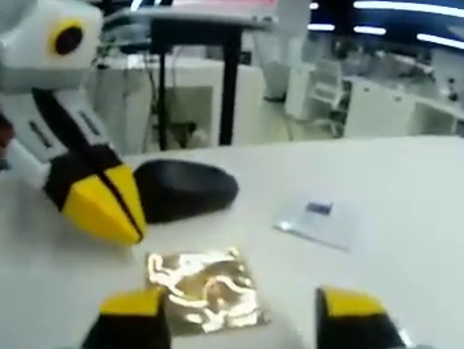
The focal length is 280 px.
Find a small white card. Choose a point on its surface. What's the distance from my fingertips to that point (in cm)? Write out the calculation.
Where the fingertips would meet: at (268, 284), depth ≈ 12.8 cm
Small white card: at (324, 220), depth ≈ 23.8 cm
Ahead = object depth - fingertip depth = 23.8 - 12.8 = 11.0 cm
Right of the fingertips ≈ 5.9 cm
Down from the fingertips ≈ -1.2 cm
Straight-line distance = sqrt(ahead^2 + right^2 + down^2) = sqrt(11.0^2 + 5.9^2 + (-1.2)^2) = 12.5 cm
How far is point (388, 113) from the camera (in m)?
2.305
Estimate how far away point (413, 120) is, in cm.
213.4
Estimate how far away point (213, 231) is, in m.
0.211
